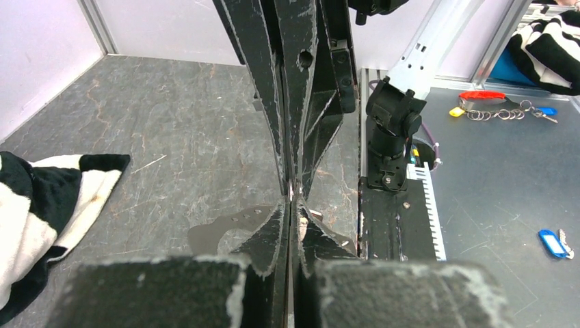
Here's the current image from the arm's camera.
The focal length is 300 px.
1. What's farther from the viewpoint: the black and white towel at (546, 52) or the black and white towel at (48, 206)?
the black and white towel at (546, 52)
